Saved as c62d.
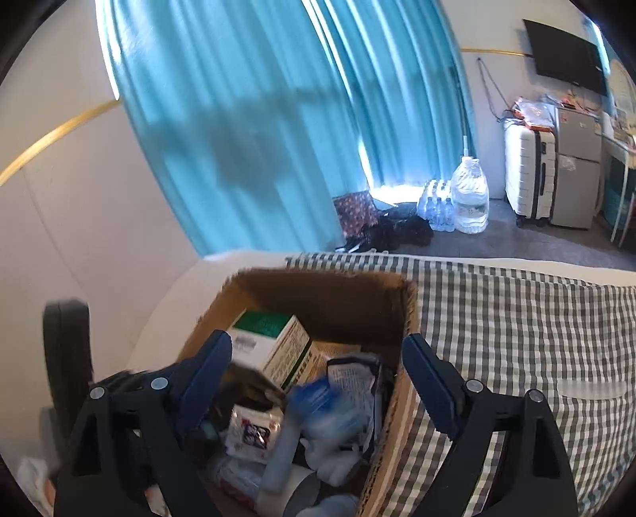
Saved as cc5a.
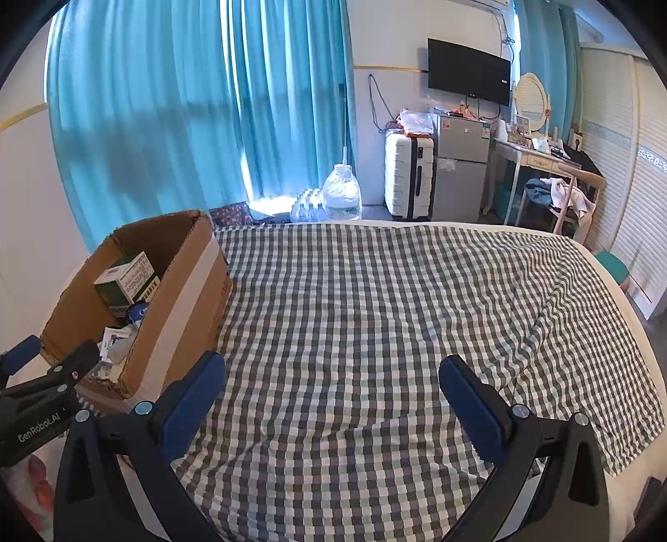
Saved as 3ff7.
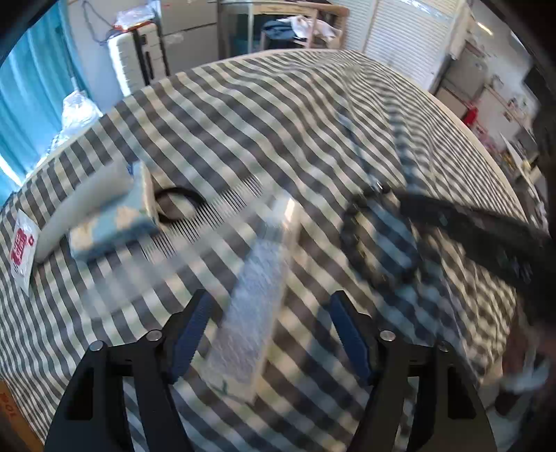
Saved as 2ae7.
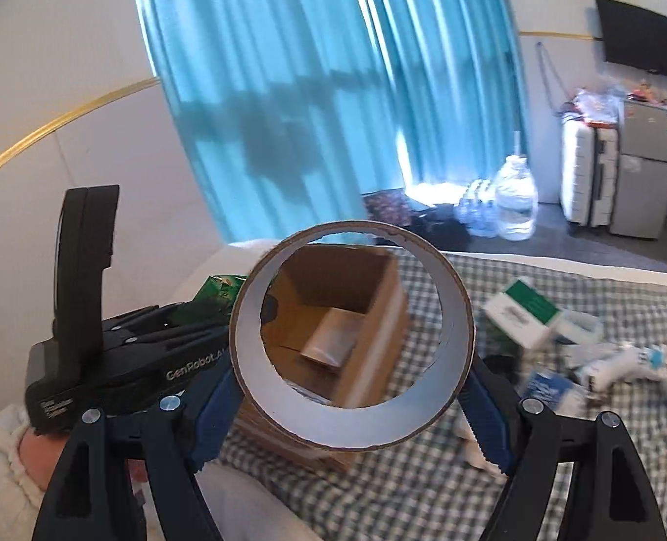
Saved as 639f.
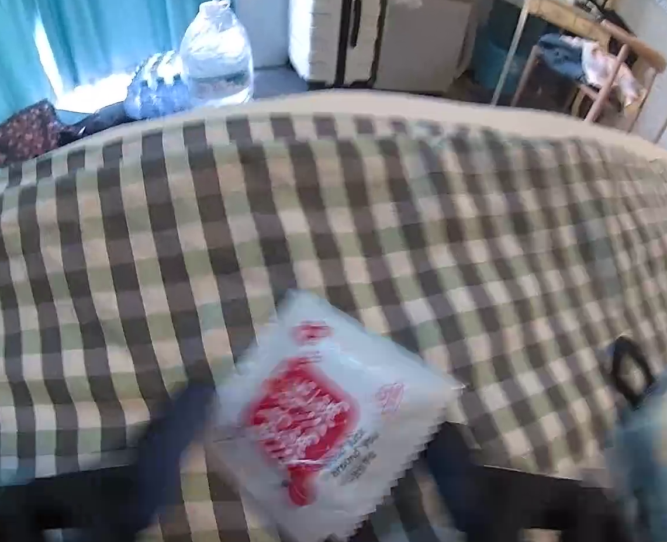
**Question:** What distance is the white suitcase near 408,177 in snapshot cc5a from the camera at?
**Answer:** 1546 mm

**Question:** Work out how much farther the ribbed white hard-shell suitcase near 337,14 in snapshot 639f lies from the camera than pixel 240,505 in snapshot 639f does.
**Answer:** 990 mm

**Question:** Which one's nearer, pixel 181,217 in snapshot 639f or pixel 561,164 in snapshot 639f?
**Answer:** pixel 181,217 in snapshot 639f

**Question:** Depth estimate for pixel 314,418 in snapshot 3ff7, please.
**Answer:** 91 mm

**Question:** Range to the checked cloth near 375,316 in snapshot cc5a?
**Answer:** 355 mm

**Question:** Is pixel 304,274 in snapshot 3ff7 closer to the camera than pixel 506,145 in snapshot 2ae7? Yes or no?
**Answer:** yes

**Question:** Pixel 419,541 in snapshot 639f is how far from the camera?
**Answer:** 83 mm

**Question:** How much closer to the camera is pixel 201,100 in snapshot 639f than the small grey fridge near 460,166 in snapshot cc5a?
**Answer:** 374 mm

